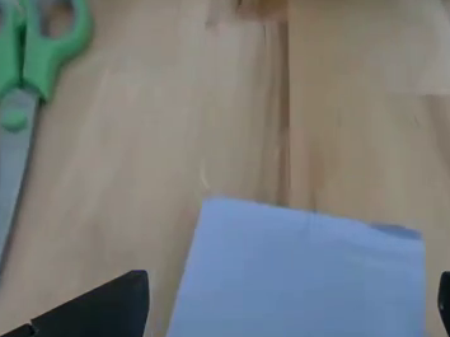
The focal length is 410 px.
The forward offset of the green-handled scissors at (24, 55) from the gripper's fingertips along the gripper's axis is 13 centimetres.
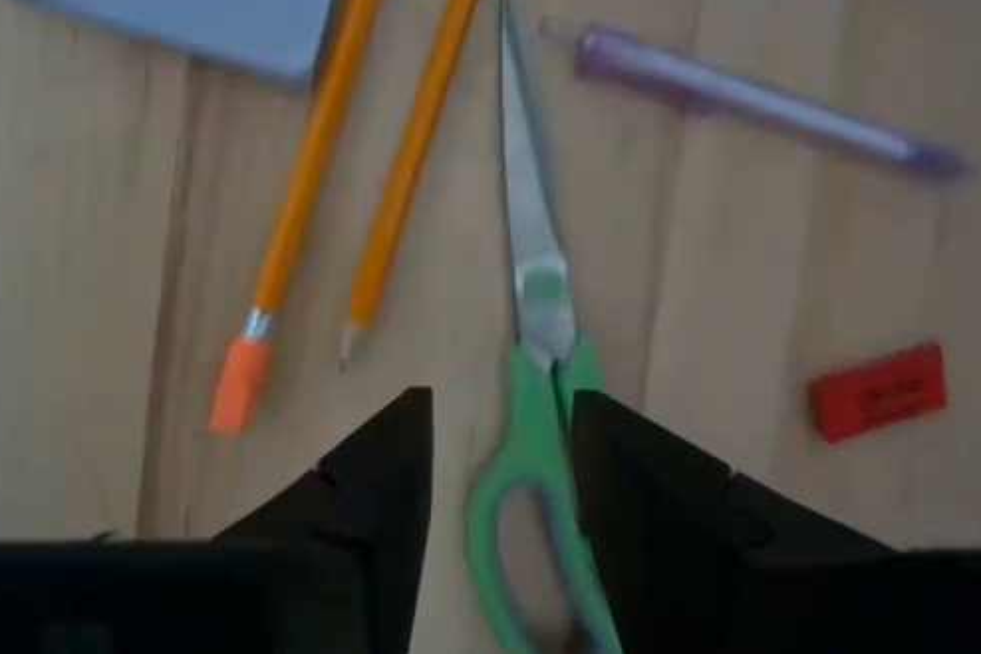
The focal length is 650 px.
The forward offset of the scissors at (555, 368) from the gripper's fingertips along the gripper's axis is 7 centimetres.
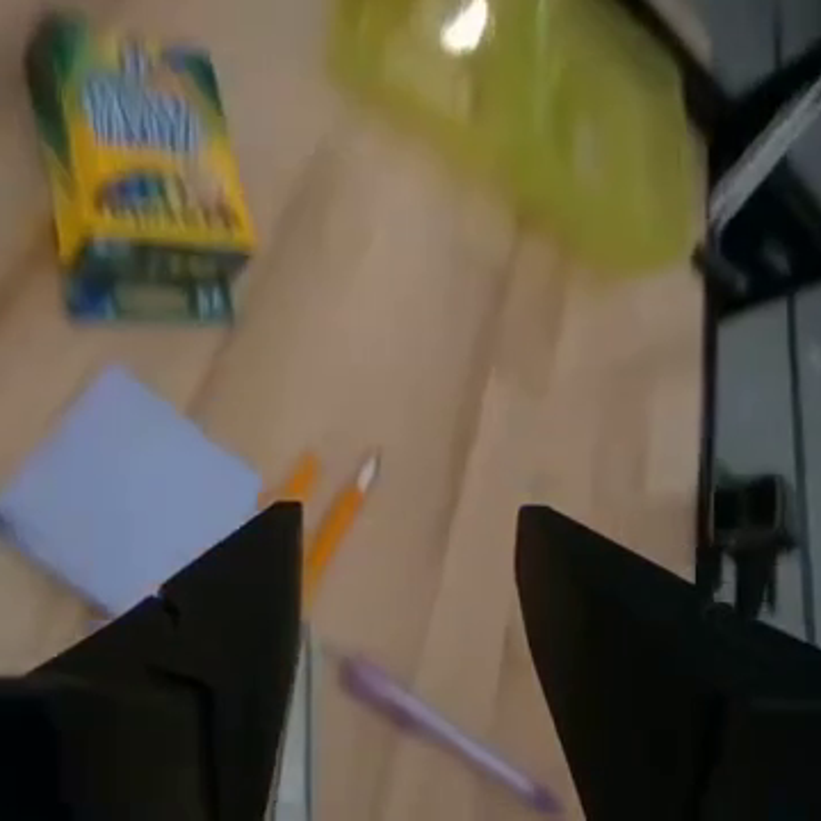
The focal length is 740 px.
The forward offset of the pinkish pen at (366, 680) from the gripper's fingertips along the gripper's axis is 15 centimetres.
